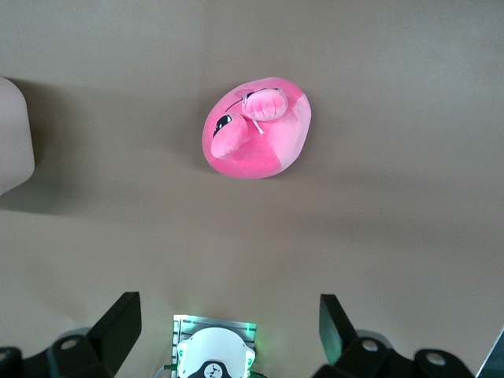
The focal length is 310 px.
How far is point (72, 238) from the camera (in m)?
0.644
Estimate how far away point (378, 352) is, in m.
0.101
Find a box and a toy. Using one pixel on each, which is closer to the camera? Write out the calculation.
Box: at (14, 134), depth ≈ 51.1 cm
Toy: at (256, 130), depth ≈ 40.4 cm
Compare the depths: 40.4 < 51.1
Closer to the camera: toy
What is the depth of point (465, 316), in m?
0.697
